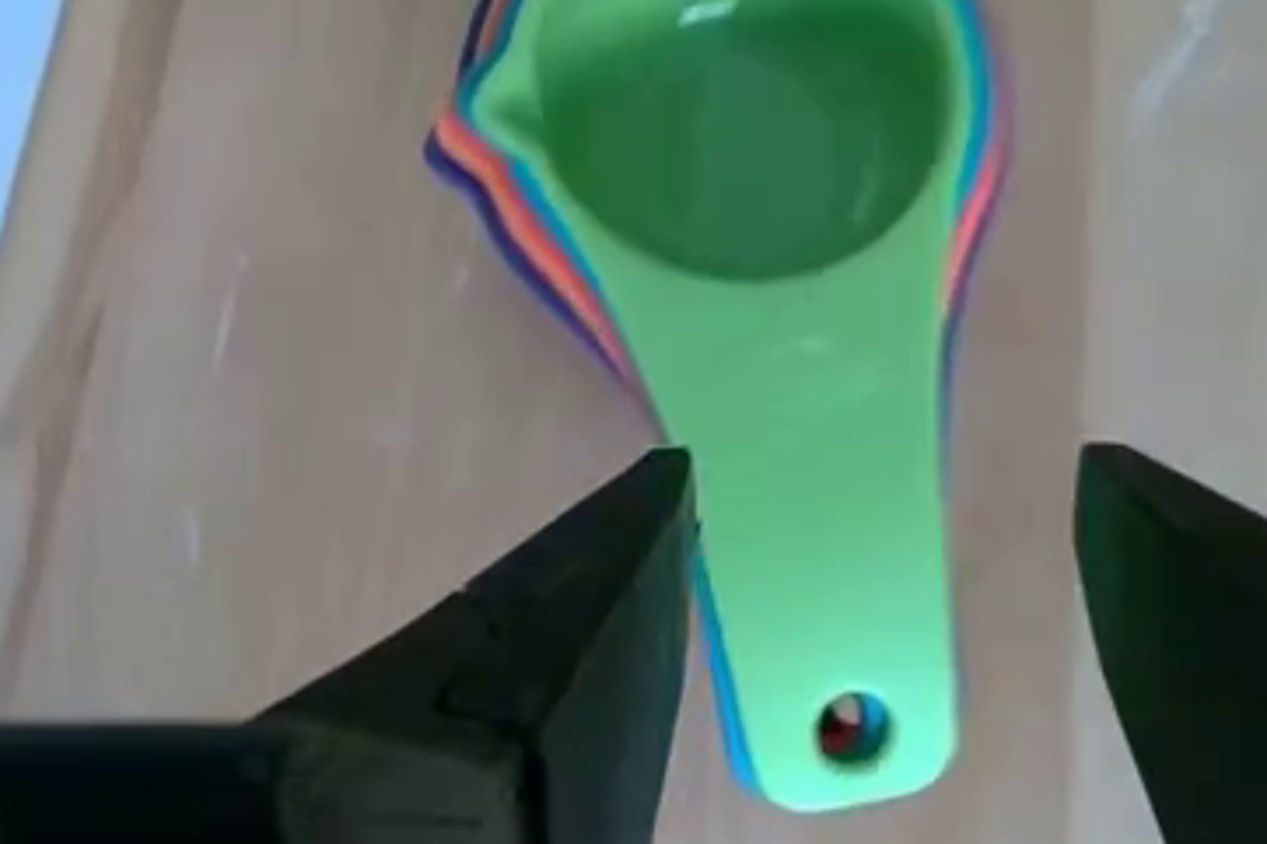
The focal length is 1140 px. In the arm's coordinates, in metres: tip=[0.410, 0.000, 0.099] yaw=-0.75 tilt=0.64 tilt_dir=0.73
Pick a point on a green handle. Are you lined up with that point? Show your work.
Green handle: pixel (838, 607)
Where the gripper would land, going straight down: (832, 524)
Offset right in the picture ≈ 0.000 m
Offset up in the picture ≈ -0.011 m
Picture right, in the arm's axes = (cos(yaw), sin(yaw)) = (cos(-0.75), sin(-0.75)) = (0.732, -0.682)
Picture up, in the arm's axes = (-sin(yaw), cos(yaw)) = (0.682, 0.732)
Move = offset right × picture right + offset up × picture up = 0.000 × (0.732, -0.682) + (-0.011) × (0.682, 0.732) = (-0.008, -0.008) m
New position = tip + move = (0.410, 0.000) + (-0.008, -0.008) = (0.402, -0.008) m
Length of the move = √((-0.008)² + (-0.008)²) = 0.011 m
Lined up (within 0.02 m)? 0.011 < 0.02, so yes
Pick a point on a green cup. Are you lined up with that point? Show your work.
Green cup: pixel (733, 117)
Where the gripper would land, going straight down: (832, 524)
Offset right in the picture ≈ -0.013 m
Offset up in the picture ≈ 0.064 m
Picture right, in the arm's axes = (cos(yaw), sin(yaw)) = (cos(-0.75), sin(-0.75)) = (0.732, -0.682)
Picture up, in the arm's axes = (-sin(yaw), cos(yaw)) = (0.682, 0.732)
Move = offset right × picture right + offset up × picture up = -0.013 × (0.732, -0.682) + 0.064 × (0.682, 0.732) = (0.034, 0.056) m
New position = tip + move = (0.410, 0.000) + (0.034, 0.056) = (0.444, 0.056) m
Length of the move = √(0.034² + 0.056²) = 0.066 m
Lined up (within 0.02 m)? 0.066 ≥ 0.02, so no
